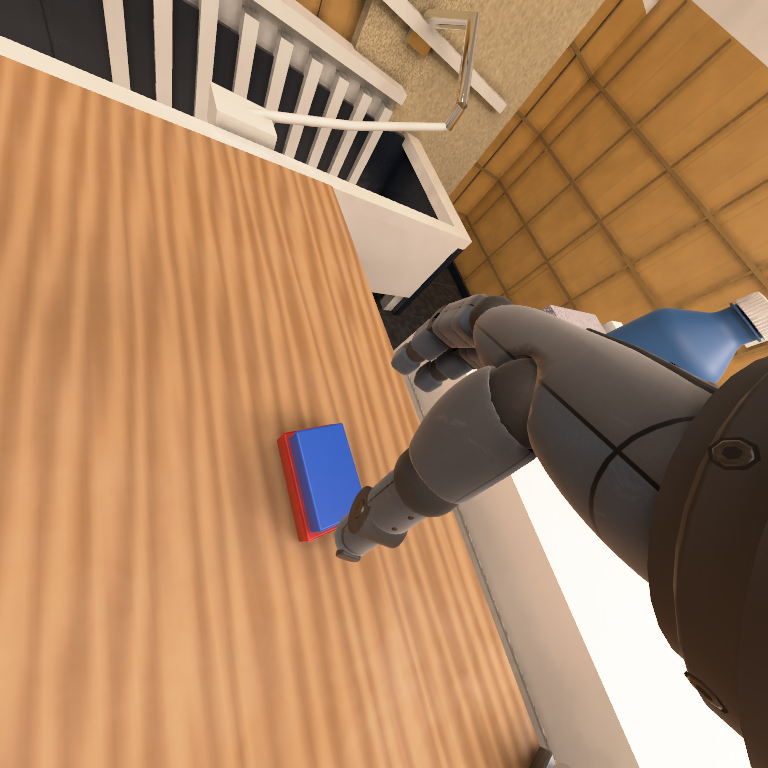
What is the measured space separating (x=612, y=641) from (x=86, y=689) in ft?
1.344

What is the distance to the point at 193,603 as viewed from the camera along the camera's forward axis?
0.557 ft

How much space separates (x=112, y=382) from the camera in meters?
0.192

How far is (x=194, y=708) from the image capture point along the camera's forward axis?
0.153 m

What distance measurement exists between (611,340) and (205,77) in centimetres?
158.5

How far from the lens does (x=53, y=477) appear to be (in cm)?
16.0

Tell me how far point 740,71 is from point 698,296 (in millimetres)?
895

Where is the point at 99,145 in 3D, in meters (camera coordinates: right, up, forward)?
(-0.255, 0.214, 0.258)

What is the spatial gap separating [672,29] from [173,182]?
2330 millimetres

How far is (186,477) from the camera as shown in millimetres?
193

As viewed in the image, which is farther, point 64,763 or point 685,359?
point 685,359

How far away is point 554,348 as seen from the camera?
6.5cm

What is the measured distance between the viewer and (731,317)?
283 mm

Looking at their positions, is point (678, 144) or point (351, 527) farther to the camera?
point (678, 144)

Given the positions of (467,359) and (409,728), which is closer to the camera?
(467,359)

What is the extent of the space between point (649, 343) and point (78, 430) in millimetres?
495

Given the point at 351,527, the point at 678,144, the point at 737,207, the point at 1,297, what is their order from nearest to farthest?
the point at 351,527
the point at 1,297
the point at 737,207
the point at 678,144

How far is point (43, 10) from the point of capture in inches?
32.06

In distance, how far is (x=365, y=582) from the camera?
0.227 metres

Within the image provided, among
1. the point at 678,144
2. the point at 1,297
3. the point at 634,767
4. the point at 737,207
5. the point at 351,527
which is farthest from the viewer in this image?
the point at 678,144

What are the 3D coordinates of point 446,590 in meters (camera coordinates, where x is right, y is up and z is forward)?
(0.057, -0.189, 0.263)

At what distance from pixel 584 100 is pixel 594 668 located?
243.6 cm

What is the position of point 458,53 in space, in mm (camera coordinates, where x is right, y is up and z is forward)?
(316, 1400, 1217)
